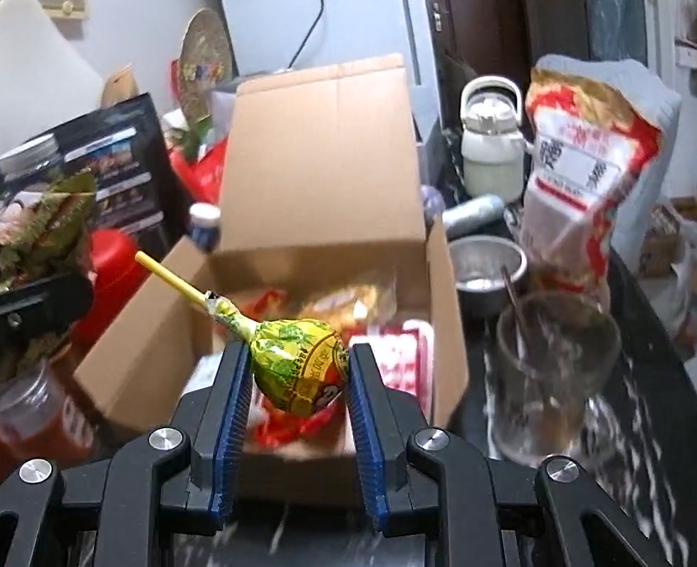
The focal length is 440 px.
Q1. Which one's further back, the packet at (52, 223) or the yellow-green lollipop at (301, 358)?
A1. It's the packet.

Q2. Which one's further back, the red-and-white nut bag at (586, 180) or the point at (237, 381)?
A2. It's the red-and-white nut bag at (586, 180).

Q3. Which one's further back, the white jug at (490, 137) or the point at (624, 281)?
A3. It's the white jug at (490, 137).

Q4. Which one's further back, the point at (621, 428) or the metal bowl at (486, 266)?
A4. It's the metal bowl at (486, 266).

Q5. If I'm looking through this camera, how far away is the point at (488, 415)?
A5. Depth: 0.351 m.

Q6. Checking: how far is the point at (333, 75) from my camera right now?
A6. That's 0.512 m.

